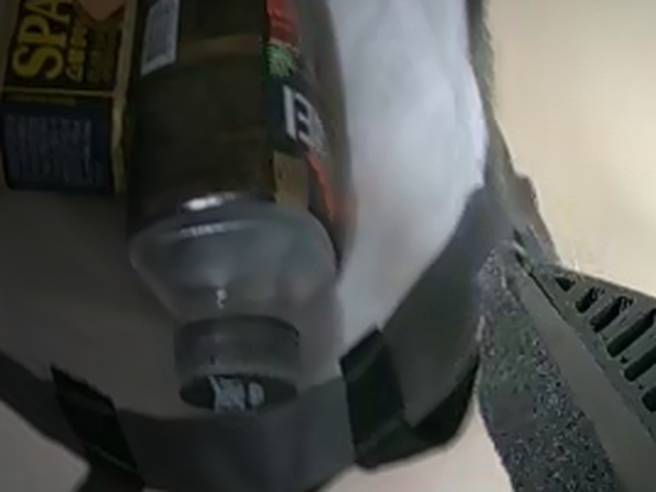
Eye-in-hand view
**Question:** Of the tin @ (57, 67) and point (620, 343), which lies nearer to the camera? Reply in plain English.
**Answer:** In the comparison between the tin @ (57, 67) and point (620, 343), the closer to the camera is point (620, 343).

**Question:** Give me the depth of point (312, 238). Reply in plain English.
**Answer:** The distance between the camera and point (312, 238) comes out to 30.6 cm.

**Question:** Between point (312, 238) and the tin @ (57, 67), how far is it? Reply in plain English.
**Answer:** Measured in 3D, the distance from the tin @ (57, 67) to point (312, 238) is 11.4 cm.

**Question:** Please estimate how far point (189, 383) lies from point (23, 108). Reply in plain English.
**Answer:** From point (189, 383) to point (23, 108) it is 11.5 cm.

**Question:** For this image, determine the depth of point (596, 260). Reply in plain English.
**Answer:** Judging by eye, point (596, 260) is 34.6 cm from the camera.

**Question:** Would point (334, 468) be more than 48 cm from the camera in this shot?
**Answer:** no

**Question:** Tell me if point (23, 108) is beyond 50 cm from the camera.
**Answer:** no

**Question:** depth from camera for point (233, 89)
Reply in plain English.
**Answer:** The camera is separated from point (233, 89) by 31.5 cm.

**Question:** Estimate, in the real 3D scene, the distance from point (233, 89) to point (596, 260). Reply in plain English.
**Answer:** Point (233, 89) and point (596, 260) sit about 13.9 cm from each other.

